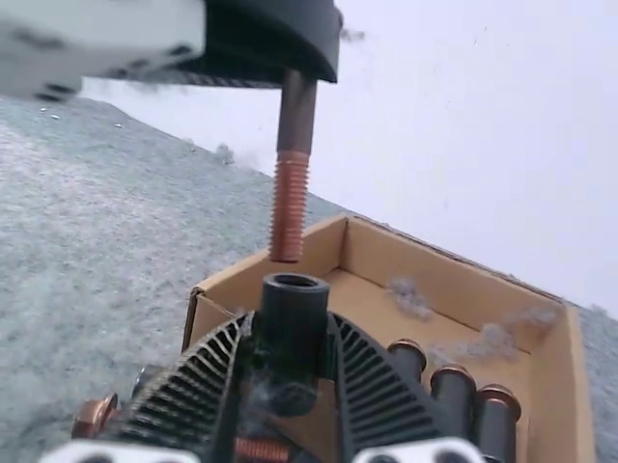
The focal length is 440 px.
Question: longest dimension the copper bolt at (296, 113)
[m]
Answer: 0.050

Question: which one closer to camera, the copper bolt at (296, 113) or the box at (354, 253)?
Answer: copper bolt

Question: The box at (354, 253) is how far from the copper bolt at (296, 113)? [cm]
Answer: 20.8

